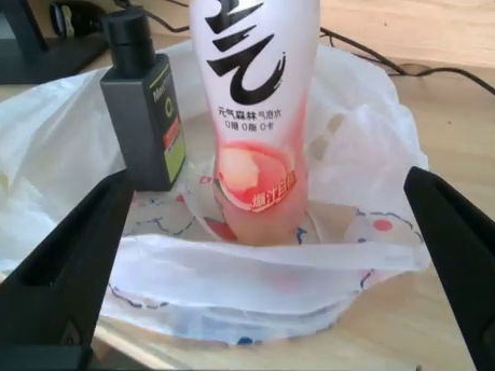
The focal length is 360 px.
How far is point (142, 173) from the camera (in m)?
0.283
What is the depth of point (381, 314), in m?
0.212
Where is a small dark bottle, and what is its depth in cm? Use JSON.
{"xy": [146, 108], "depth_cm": 24.8}
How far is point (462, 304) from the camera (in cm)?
9.1
